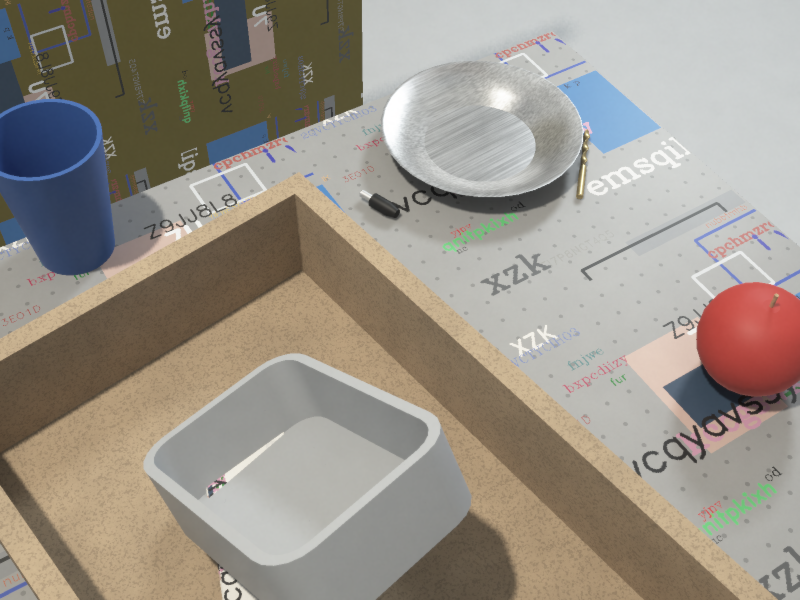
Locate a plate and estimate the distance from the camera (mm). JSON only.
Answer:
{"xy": [482, 128], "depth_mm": 785}

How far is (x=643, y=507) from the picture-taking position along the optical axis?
50.9 cm

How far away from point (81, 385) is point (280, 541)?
0.190 meters

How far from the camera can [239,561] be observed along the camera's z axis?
0.451 meters

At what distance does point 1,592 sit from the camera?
55.3cm

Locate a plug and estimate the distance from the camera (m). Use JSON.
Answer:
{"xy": [380, 204], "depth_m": 0.726}

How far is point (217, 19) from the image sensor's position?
1095mm

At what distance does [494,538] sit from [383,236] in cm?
23.7

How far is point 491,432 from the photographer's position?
595 mm

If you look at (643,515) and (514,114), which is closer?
(643,515)

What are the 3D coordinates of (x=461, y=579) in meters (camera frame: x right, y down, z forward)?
(0.033, 0.151, 0.559)

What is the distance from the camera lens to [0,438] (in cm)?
59.5

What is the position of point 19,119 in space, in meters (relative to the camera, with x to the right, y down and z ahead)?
(-0.240, -0.114, 0.652)

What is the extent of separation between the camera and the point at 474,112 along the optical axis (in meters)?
0.797

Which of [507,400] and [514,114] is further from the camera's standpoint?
[514,114]

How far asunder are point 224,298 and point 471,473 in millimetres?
192

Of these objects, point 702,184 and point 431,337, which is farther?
point 702,184

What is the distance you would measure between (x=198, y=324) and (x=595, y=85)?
14.97 inches

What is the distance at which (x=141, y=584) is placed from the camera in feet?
1.817
